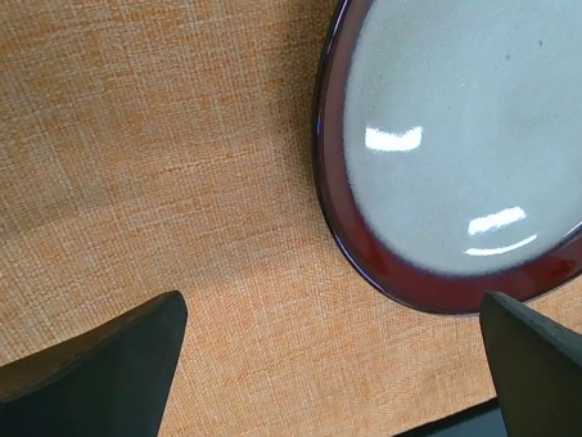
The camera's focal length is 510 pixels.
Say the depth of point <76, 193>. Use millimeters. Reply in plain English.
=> The range from the camera to point <76, 193> is 173 mm.
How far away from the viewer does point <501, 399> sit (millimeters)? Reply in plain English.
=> The camera is separated from point <501, 399> by 125 mm.
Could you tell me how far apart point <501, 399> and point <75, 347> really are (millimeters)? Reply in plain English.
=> Point <75, 347> lies at a distance from point <501, 399> of about 103 mm.
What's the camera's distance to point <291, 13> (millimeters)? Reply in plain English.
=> Point <291, 13> lies at roughly 169 mm from the camera.
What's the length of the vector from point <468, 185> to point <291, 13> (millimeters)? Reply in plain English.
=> The distance of point <468, 185> from point <291, 13> is about 103 mm.
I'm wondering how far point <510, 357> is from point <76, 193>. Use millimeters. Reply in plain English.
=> distance from point <76, 193> to point <510, 357> is roughly 143 mm
